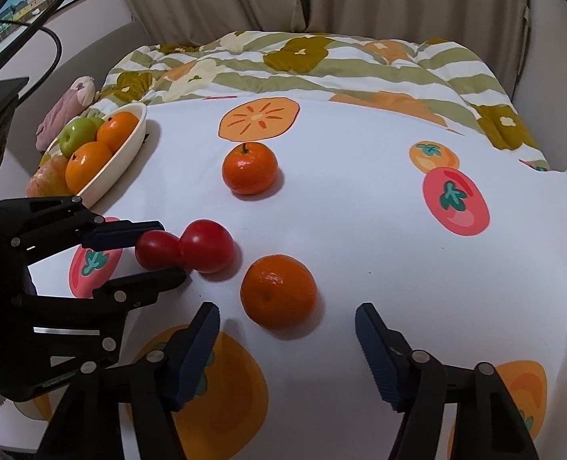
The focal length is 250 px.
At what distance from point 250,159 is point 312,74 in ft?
2.09

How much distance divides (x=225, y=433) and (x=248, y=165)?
0.530 ft

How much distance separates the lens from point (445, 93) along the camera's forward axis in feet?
1.48

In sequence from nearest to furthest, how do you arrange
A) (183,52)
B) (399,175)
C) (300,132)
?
(399,175)
(300,132)
(183,52)

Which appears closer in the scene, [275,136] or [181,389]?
[181,389]

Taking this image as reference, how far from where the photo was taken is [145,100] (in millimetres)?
761

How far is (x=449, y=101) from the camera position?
0.44m

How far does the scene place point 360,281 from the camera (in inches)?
5.13

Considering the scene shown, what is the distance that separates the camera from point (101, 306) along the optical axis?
0.09 m

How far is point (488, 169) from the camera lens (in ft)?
0.51

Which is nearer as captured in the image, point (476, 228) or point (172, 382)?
point (172, 382)

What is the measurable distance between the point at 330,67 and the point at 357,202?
0.64 meters

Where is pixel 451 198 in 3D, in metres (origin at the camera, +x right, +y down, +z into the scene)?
(0.122, -0.025, 0.148)

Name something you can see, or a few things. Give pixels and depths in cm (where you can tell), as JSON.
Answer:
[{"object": "green apple", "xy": [79, 135]}, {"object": "reddish-yellow apple", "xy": [47, 177]}, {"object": "fruit-print cloth", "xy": [365, 219], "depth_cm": 15.0}]

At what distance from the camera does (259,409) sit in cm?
10.1

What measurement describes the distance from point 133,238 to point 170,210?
4.6cm

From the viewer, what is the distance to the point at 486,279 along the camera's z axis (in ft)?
0.37

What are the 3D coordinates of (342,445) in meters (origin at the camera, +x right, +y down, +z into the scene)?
(0.029, 0.107, 0.084)
